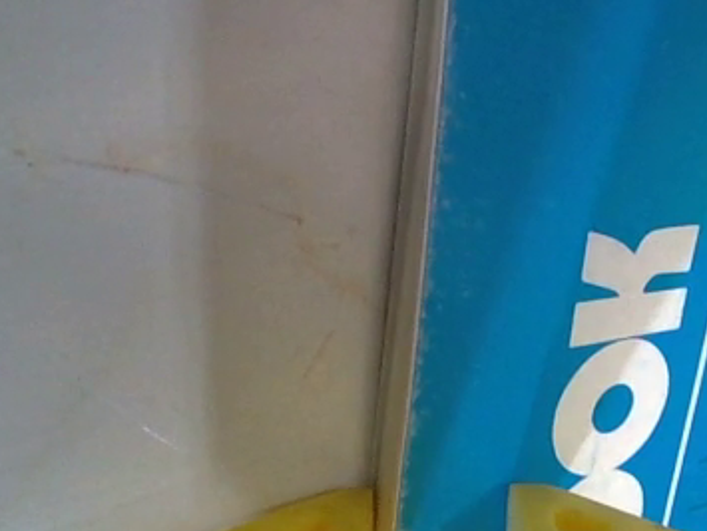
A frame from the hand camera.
How far away from the viewer does point (540, 108) sit in m?
Answer: 0.076 m.
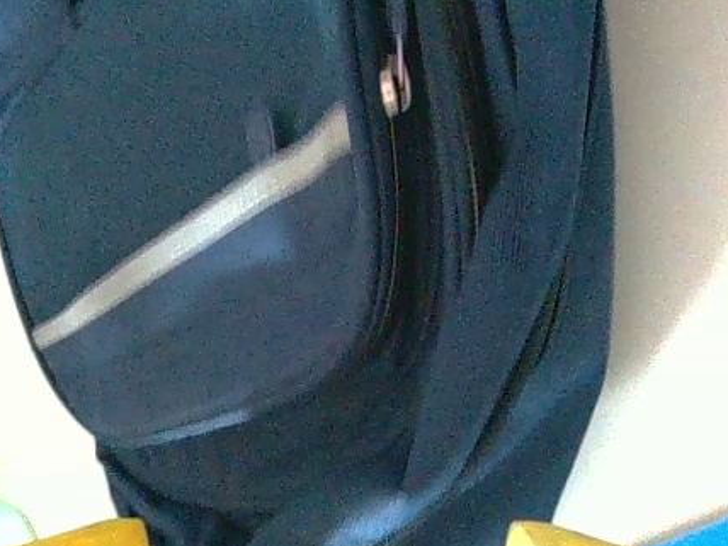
How far away from the viewer does point (577, 232) sit in m?
Answer: 0.150 m.
